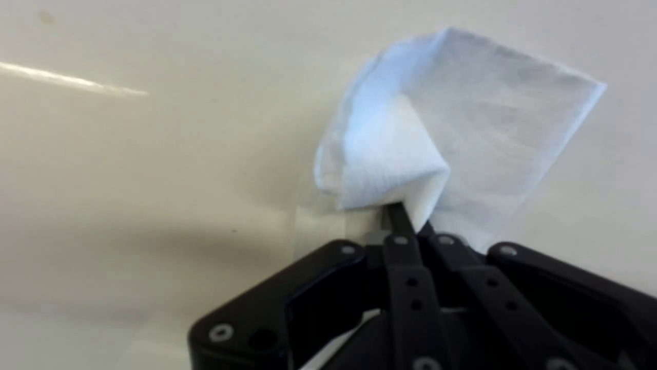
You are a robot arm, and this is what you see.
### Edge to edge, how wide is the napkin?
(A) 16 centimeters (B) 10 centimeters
B

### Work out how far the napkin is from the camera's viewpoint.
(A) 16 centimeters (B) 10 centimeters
A

